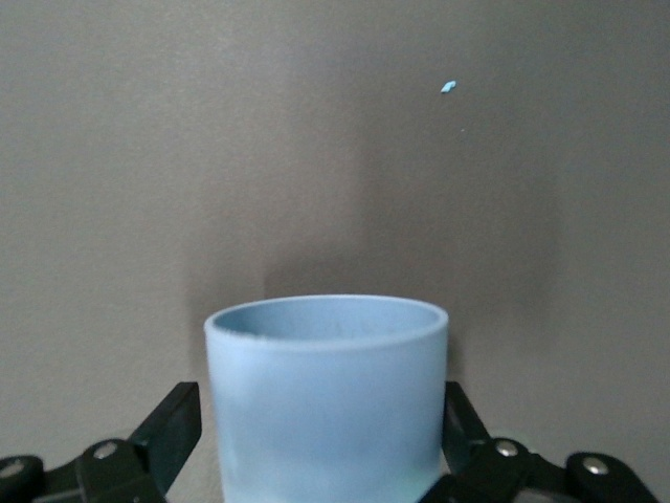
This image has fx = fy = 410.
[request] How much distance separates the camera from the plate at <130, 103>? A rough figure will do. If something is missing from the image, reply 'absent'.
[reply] absent
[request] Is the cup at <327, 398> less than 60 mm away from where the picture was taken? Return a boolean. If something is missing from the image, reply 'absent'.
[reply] false
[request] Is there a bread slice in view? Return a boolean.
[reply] false
